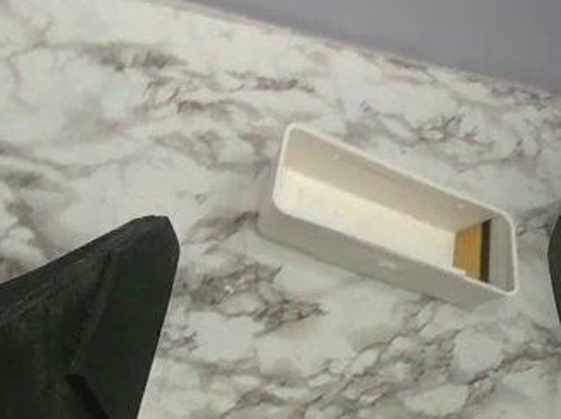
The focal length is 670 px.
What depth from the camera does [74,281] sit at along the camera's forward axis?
0.111 m

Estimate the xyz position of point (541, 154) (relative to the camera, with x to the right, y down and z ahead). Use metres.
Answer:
(0.355, -0.074, 0.869)

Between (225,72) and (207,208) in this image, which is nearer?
(207,208)

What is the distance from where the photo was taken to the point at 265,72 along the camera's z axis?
0.716 m

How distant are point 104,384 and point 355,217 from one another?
1.844 ft

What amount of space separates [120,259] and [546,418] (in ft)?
2.140

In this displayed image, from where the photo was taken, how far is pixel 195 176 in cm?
62.2

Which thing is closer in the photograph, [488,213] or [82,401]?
[82,401]

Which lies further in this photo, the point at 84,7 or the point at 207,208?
the point at 84,7

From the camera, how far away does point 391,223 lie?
0.691 metres

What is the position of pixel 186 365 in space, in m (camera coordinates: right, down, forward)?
(-0.069, 0.119, 0.544)

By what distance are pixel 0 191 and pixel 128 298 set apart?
451 millimetres

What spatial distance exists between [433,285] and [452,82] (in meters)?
0.327

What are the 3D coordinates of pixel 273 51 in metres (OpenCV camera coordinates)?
(-0.007, -0.174, 0.738)

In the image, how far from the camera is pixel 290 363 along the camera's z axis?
58.0 centimetres

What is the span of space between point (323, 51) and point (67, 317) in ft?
2.284

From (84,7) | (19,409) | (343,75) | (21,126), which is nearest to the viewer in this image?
(19,409)

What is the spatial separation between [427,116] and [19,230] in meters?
0.471

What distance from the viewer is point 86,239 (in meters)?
0.555

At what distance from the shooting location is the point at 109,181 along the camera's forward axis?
586 mm

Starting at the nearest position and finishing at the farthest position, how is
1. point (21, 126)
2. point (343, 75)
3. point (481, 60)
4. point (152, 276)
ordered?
point (152, 276) → point (21, 126) → point (343, 75) → point (481, 60)

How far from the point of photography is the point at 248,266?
0.605m

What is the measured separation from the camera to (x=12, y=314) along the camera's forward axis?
97mm
